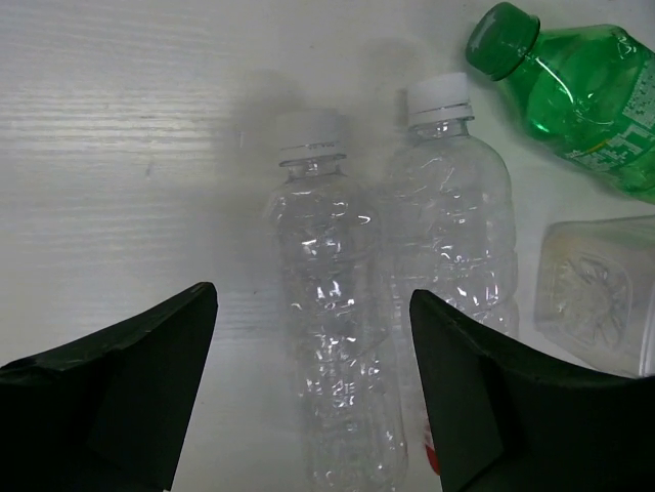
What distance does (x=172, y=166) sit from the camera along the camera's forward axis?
21.0 centimetres

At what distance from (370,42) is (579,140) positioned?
120mm

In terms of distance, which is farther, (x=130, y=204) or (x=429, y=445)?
(x=429, y=445)

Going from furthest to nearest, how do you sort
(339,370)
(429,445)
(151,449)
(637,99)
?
(429,445)
(339,370)
(637,99)
(151,449)

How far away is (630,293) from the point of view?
217 millimetres

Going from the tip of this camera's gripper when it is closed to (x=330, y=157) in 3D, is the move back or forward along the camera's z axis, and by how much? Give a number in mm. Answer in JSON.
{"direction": "forward", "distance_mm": 68}

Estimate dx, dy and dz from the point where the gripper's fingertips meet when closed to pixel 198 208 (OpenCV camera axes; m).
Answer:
(-0.064, -0.039, 0.069)

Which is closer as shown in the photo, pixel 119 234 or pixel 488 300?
pixel 119 234

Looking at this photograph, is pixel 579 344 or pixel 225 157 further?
pixel 579 344

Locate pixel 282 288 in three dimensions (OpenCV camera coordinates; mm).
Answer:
(-26, 23, 239)

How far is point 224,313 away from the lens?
236mm

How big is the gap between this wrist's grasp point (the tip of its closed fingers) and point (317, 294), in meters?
0.09

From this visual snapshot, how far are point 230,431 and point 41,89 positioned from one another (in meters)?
0.22

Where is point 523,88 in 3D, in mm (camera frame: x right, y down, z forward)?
(100, -82, 203)

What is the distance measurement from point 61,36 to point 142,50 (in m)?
0.04

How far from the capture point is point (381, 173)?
0.23 m

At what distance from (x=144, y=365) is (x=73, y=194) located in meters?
0.15

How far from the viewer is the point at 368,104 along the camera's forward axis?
0.22 m

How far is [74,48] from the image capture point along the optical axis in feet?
0.62

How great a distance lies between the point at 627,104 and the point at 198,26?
21.1 centimetres

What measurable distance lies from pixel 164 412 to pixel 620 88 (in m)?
0.23

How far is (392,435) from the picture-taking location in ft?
0.92

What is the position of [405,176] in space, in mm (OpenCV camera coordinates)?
(46, -43, 237)

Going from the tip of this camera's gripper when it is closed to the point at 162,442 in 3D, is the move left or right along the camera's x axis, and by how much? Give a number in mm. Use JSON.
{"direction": "left", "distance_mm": 37}

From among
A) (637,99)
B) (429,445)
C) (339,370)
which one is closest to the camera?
(637,99)

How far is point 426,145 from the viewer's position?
0.771ft

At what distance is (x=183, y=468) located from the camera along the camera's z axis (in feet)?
0.84
